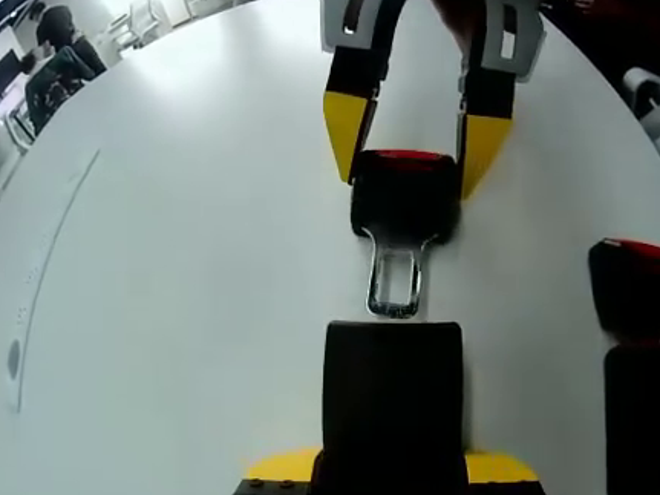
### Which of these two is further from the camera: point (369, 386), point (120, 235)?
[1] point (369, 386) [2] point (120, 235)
2

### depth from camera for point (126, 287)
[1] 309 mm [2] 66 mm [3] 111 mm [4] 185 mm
4

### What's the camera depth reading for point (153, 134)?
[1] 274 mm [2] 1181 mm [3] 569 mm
1

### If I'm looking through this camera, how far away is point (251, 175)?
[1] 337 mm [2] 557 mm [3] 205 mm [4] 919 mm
3

